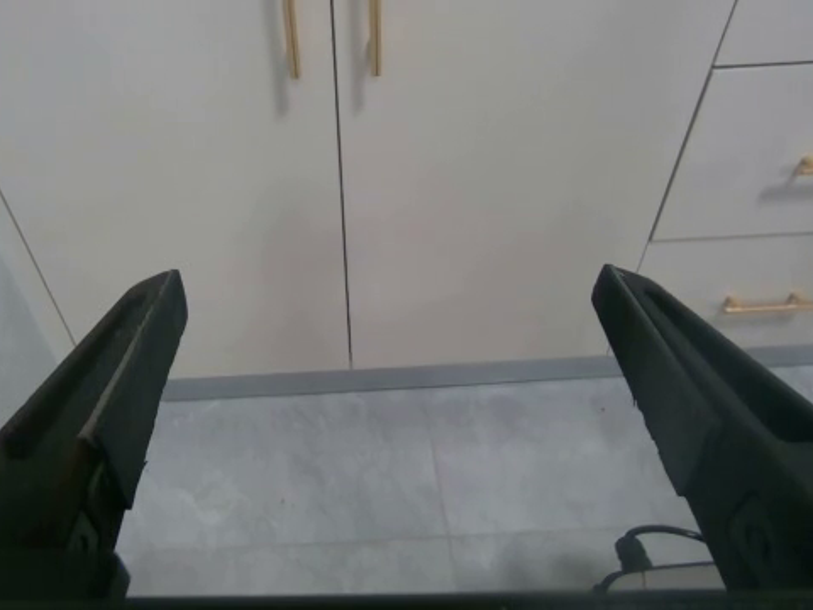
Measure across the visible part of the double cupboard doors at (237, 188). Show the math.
Real span ≈ 81.1 cm
Endpoints: (0, 188), (664, 188)
Span in pixels = 664 - 0 = 664 px
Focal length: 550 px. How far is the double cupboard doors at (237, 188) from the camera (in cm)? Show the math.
Depth = focal length * real span / span in pixels = 550 * 81.1 / 664 = 67.2 cm
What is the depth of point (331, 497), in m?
0.850
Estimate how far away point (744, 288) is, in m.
0.823
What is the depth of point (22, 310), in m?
0.742
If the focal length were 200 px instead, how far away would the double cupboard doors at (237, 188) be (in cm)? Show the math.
Depth = focal length * real span / span in pixels = 200 * 81.1 / 664 = 24.4 cm
